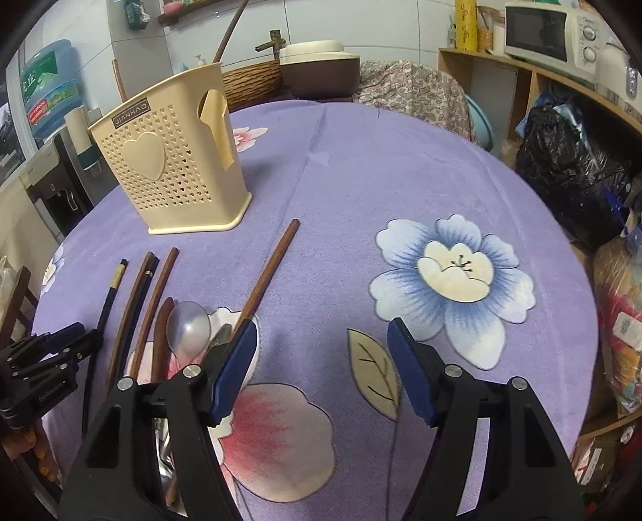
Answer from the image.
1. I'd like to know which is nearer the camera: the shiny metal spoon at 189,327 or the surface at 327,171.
The shiny metal spoon at 189,327
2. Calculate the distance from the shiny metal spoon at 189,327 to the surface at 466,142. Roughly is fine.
About 0.44 metres
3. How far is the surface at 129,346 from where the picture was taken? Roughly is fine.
About 0.15 metres
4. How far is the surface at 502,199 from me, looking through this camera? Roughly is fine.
About 0.22 metres
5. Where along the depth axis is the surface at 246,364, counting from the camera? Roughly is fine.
About 0.10 metres
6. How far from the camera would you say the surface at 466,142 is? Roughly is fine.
About 0.32 metres
